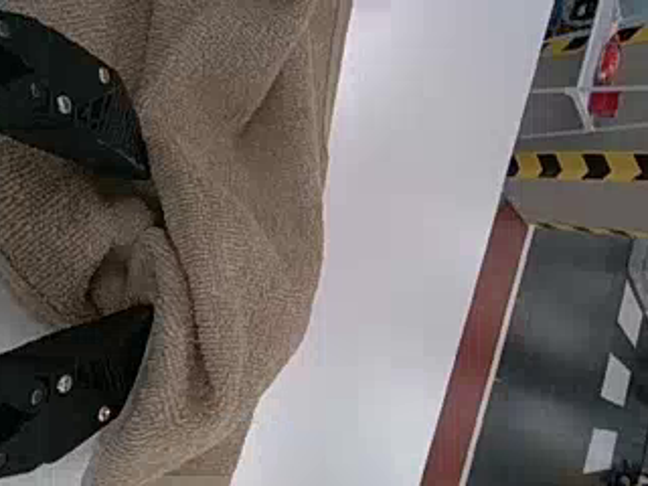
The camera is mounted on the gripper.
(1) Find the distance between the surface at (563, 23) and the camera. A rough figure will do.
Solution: 2247 millimetres.
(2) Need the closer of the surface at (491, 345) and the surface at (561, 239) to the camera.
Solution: The surface at (491, 345).
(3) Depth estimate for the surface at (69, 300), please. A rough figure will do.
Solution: 170 millimetres.
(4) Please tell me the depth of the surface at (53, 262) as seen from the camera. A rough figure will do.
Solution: 162 millimetres.
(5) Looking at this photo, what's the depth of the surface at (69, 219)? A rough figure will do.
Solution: 163 millimetres.
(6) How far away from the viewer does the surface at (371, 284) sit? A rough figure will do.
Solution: 337 millimetres.
